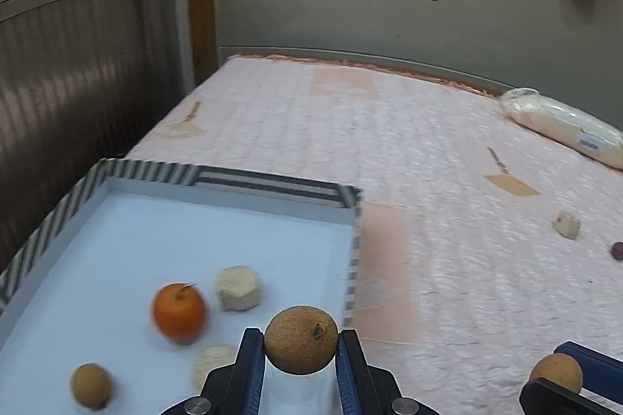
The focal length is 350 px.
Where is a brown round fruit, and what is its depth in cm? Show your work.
Pixel: (301, 337)
Edges: (264, 340), (337, 340)
Size in the image = 337 - 264 = 73 px
True size ≈ 2.4 cm
Distance from the camera = focal length · true size / size in the image = 350 · 2.4 / 73 = 11.5 cm
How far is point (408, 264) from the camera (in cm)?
24.7
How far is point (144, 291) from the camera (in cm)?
21.9
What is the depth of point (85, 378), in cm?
15.2
